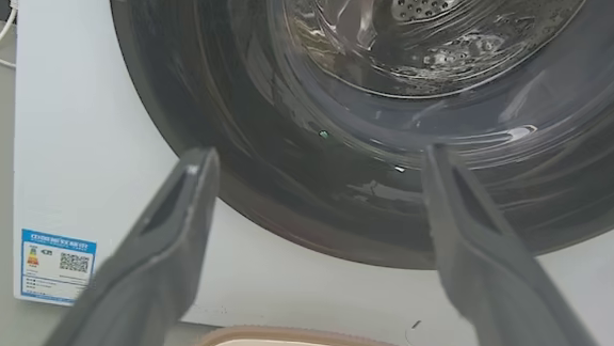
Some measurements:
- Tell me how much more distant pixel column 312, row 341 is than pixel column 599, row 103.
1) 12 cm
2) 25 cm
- 1
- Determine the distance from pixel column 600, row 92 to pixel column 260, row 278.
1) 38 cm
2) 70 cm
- 1
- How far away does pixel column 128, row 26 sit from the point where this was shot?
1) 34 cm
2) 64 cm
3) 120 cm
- 1
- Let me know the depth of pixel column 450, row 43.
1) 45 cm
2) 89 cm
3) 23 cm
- 1
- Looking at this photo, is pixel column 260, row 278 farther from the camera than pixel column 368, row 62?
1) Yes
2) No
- 1
